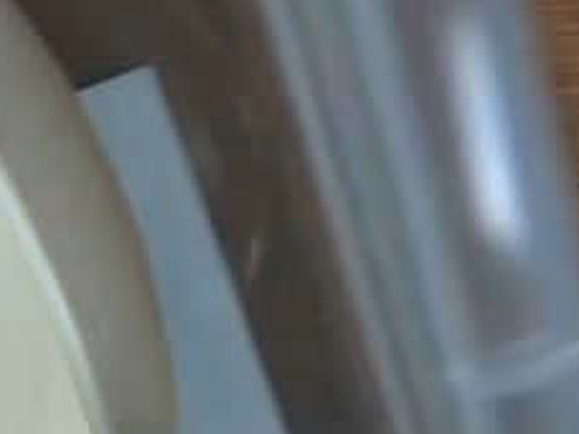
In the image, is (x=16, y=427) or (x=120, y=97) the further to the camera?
(x=120, y=97)

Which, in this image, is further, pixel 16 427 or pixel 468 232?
pixel 468 232

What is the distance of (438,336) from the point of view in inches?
7.78

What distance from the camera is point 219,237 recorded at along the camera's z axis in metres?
0.191

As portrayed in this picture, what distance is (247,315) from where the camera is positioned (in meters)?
0.196

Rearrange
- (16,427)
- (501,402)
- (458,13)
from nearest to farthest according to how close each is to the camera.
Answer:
(16,427) → (458,13) → (501,402)

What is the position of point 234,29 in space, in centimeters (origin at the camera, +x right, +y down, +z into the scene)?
(-1.2, -4.1, 17.9)

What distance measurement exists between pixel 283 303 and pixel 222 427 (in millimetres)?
36

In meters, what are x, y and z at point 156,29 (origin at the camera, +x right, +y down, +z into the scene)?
(-0.030, -0.041, 0.179)

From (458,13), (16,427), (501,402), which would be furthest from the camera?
(501,402)

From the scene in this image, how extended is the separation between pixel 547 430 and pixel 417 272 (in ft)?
0.162

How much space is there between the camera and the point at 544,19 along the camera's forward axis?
18.0cm

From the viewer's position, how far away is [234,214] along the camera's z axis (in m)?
0.190

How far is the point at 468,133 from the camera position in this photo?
18.6 cm

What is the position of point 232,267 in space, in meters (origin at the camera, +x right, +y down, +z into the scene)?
(-0.014, 0.012, 0.193)

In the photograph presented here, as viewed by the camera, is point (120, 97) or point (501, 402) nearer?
point (120, 97)

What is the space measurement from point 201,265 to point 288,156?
1.27 inches

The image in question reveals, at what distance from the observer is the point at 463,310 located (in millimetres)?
196

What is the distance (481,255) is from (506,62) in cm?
4.3

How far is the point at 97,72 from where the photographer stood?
0.593 feet

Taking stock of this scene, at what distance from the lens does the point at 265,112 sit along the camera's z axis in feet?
0.603

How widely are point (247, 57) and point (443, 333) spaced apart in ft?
0.255

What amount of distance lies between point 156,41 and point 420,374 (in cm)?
9.8
